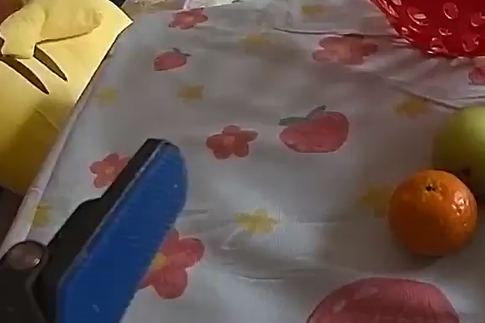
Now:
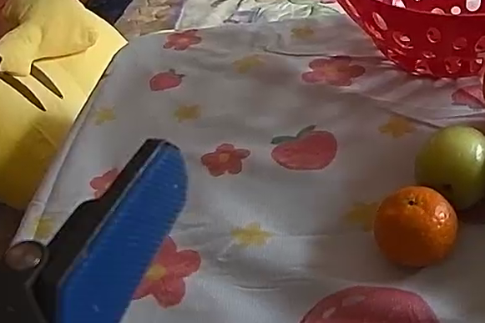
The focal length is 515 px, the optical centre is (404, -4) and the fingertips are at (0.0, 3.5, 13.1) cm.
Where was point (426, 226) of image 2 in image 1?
[444, 213]
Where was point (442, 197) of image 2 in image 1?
[460, 182]
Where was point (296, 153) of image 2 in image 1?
[306, 134]
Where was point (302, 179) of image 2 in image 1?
[312, 162]
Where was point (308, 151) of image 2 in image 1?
[318, 133]
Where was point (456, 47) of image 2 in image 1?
[473, 24]
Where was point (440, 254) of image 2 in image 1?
[458, 243]
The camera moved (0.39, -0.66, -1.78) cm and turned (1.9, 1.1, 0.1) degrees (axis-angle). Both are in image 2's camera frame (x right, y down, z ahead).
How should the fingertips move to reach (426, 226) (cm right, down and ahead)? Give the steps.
In image 1: (444, 213)
Lens distortion: too large to triangulate
Estimated depth ≈ 25.0 cm
Right of the camera ≈ 1.2 cm
Down from the camera ≈ 12.0 cm
Offset = (right, down, depth) - fingertips = (1.2, 12.0, 25.0) - (0.0, 3.5, 13.1) = (1.2, 8.5, 11.9) cm
Would the fingertips close on that exact spot? no
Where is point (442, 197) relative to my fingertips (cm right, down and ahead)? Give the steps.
In image 1: (460, 182)
Lens distortion: too large to triangulate
Estimated depth ≈ 26.9 cm
Right of the camera ≈ 2.1 cm
Down from the camera ≈ 11.2 cm
Offset = (right, down, depth) - fingertips = (2.1, 11.2, 26.9) - (0.0, 3.5, 13.1) = (2.1, 7.7, 13.8) cm
Would the fingertips close on that exact spot? no
